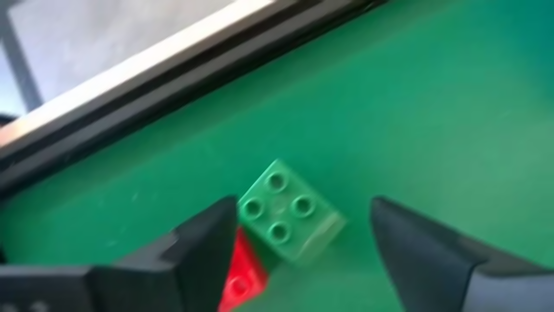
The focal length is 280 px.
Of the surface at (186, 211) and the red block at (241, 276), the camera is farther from the surface at (186, 211).
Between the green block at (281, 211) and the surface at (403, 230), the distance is 6 cm.
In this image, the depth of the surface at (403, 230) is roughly 8 cm.
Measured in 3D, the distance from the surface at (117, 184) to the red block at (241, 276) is 9 cm.
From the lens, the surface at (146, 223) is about 16 cm away.
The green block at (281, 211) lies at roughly 13 cm from the camera.
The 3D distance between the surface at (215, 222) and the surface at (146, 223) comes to 10 cm.
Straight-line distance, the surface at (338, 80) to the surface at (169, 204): 12 cm.
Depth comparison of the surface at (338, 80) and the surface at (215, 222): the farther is the surface at (338, 80).
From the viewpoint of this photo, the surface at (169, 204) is 16 cm away.
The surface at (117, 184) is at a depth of 16 cm.
